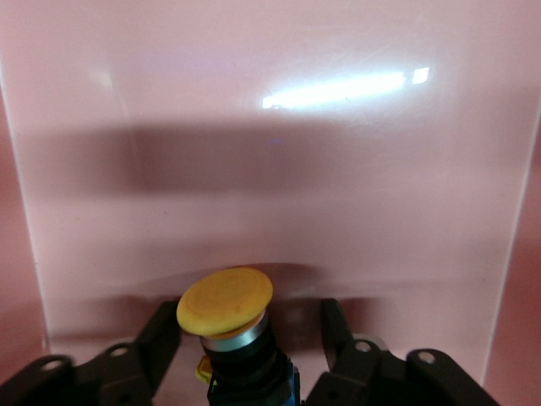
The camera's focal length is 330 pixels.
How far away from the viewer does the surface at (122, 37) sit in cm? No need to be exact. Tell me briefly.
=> Its depth is about 13 cm.
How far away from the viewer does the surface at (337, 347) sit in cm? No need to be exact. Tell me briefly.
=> Its depth is about 13 cm.
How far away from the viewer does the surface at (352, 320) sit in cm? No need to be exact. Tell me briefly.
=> Its depth is about 16 cm.
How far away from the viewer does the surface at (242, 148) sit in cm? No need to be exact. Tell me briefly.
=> Its depth is about 14 cm.
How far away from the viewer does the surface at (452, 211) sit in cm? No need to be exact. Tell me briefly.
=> Its depth is about 14 cm.
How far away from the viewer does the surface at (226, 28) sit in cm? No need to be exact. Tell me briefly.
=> Its depth is about 13 cm.
